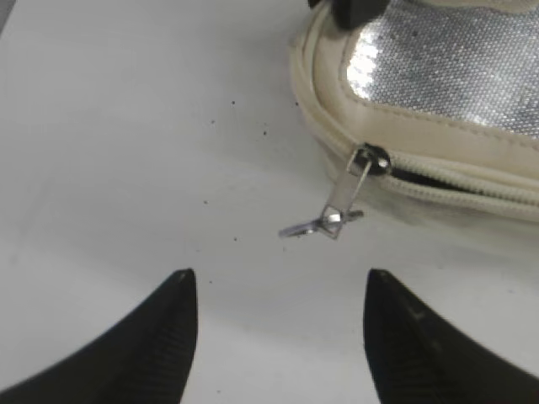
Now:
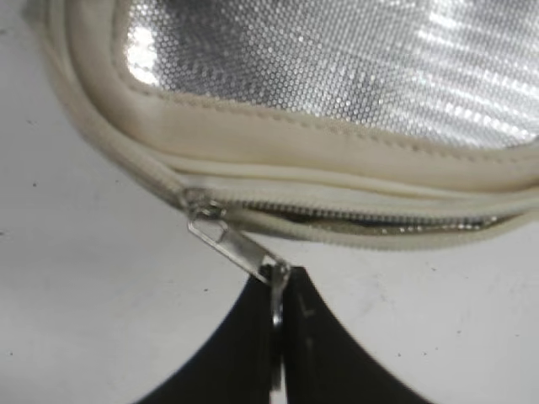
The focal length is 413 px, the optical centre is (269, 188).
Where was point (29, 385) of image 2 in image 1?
out of view
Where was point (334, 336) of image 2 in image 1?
on the gripper
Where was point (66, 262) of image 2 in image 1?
[255, 302]
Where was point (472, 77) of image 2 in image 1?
out of view
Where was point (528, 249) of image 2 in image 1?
out of view
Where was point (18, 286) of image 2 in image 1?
[217, 322]
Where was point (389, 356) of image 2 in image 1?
out of view
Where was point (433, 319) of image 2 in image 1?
out of view
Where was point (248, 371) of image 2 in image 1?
on the gripper
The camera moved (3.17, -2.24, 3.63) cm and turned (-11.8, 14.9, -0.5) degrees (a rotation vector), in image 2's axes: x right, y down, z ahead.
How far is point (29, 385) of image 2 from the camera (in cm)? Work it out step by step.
Match in image 1: out of view, so can't triangulate
Depth by eye ≈ 22.9 cm
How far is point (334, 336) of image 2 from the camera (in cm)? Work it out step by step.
Match in image 1: it moves with the camera, so can't triangulate
Depth by eye ≈ 8.2 cm
